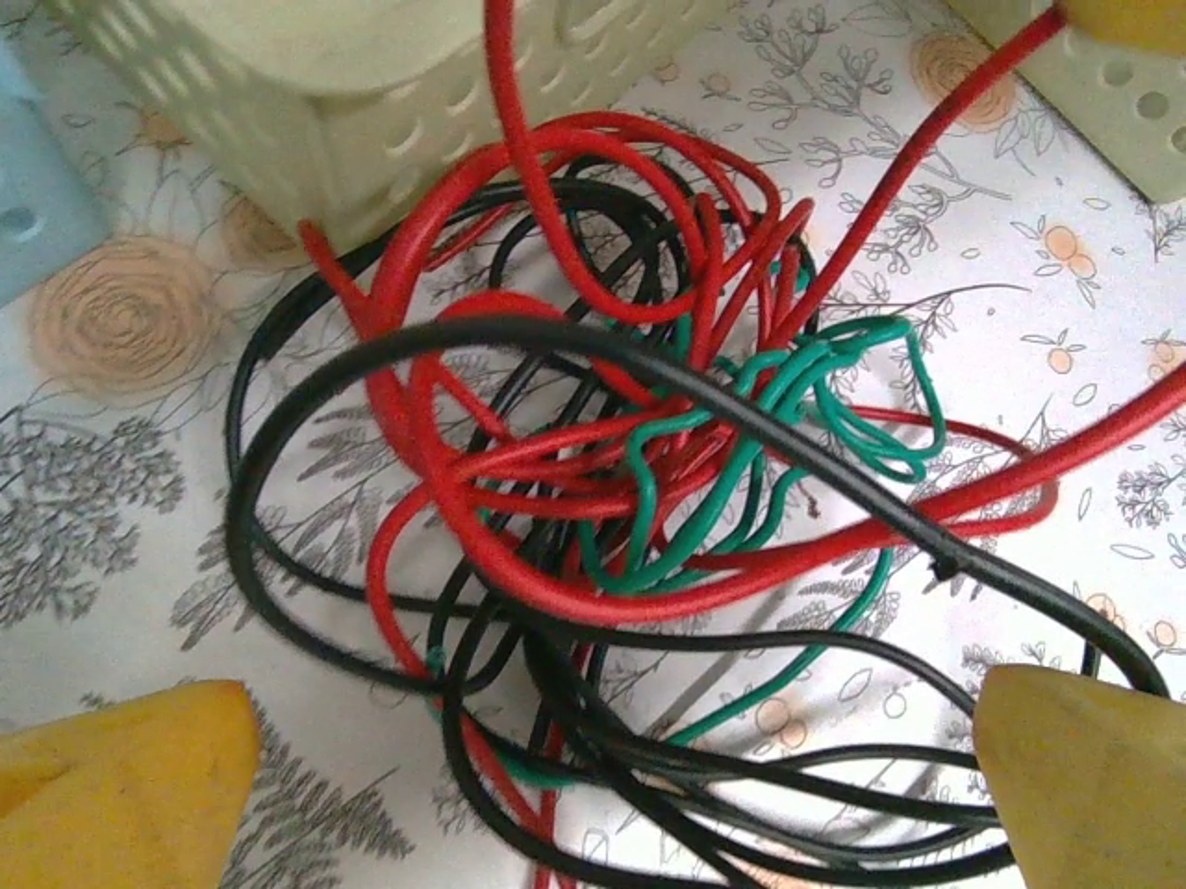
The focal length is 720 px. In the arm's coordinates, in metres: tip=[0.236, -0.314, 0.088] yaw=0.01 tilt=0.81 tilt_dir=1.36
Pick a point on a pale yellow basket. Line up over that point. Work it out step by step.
Pale yellow basket: pixel (293, 115)
Spot straight below the gripper: (550, 704)
Gap right in the image ≈ -0.048 m
Gap up in the image ≈ 0.086 m
Image right, in the arm's axes = (cos(yaw), sin(yaw)) = (cos(0.01), sin(0.01)) = (1.000, 0.010)
Image up, in the arm's axes = (-sin(yaw), cos(yaw)) = (-0.010, 1.000)
Move = gap right * image right + gap up * image up = -0.048 * (1.000, 0.010) + 0.086 * (-0.010, 1.000) = (-0.049, 0.086) m
Target = tip + move = (0.236, -0.314) + (-0.049, 0.086) = (0.187, -0.228) m
Distance to move = sqrt((-0.049)^2 + 0.086^2) = 0.099 m
Lined up before the move (within 0.02 m)? 0.099 >= 0.02, so no
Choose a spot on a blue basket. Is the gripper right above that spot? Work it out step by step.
Blue basket: pixel (50, 217)
Spot straight below the gripper: (550, 704)
Gap right in the image ≈ -0.106 m
Gap up in the image ≈ 0.096 m
Image right, in the arm's axes = (cos(yaw), sin(yaw)) = (cos(0.01), sin(0.01)) = (1.000, 0.010)
Image up, in the arm's axes = (-sin(yaw), cos(yaw)) = (-0.010, 1.000)
Move = gap right * image right + gap up * image up = -0.106 * (1.000, 0.010) + 0.096 * (-0.010, 1.000) = (-0.107, 0.095) m
Target = tip + move = (0.236, -0.314) + (-0.107, 0.095) = (0.129, -0.219) m
Distance to move = sqrt((-0.107)^2 + 0.095^2) = 0.143 m
Lined up (within 0.02 m)? 0.143 >= 0.02, so no
